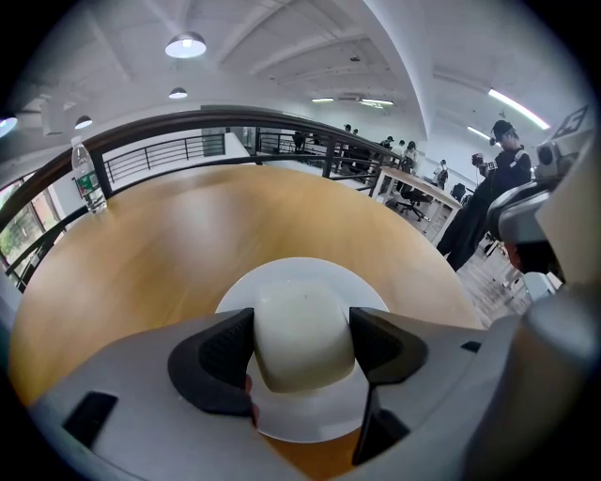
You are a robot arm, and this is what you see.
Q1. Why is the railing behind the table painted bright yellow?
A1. It isn't yellow; the railing is dark.

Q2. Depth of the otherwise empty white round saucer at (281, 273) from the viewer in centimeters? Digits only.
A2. 13.8

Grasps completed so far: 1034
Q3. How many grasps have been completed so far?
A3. So far, 1034 grasps have been completed.

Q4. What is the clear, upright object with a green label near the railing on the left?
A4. A plastic bottle

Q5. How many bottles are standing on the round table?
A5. There is one bottle on the table.

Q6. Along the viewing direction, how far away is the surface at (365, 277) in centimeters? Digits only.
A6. 15.6

